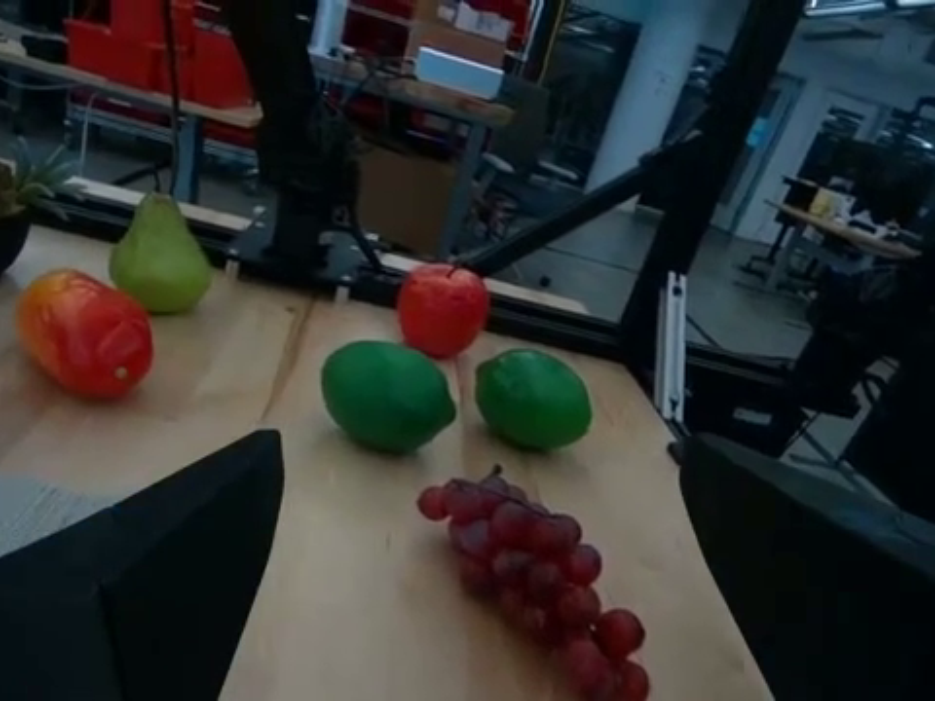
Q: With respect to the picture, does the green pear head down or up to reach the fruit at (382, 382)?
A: down
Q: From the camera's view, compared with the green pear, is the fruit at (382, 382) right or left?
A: right
